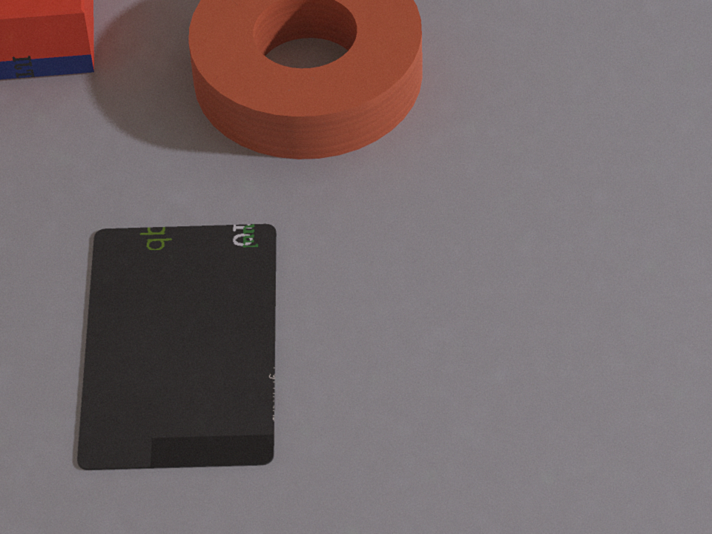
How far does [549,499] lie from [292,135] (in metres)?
0.14

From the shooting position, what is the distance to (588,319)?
66.3 cm

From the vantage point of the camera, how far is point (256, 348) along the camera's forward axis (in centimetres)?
65.9

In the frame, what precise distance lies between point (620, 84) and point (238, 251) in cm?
13.4

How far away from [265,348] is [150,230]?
0.06m

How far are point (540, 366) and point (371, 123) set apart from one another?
0.10 m

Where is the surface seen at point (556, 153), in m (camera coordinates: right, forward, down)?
(0.061, 0.703, -0.034)

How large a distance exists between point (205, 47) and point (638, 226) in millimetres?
143

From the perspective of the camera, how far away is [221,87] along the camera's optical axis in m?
0.70

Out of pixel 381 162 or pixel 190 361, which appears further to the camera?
pixel 381 162

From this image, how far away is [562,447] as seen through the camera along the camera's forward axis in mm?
635

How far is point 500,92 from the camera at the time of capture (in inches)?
28.35

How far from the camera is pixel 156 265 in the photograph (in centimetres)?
67.9

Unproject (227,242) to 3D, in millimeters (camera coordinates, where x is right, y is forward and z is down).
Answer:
(-38, 684, -7)

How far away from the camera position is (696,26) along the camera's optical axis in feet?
2.41

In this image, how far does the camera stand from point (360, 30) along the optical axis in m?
0.71

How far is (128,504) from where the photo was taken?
2.058ft

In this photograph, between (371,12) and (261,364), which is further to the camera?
(371,12)

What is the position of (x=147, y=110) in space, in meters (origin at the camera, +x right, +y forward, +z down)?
(-0.064, 0.720, -0.049)

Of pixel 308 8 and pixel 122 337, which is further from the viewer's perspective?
pixel 308 8

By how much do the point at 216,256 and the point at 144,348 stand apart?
3.9 centimetres
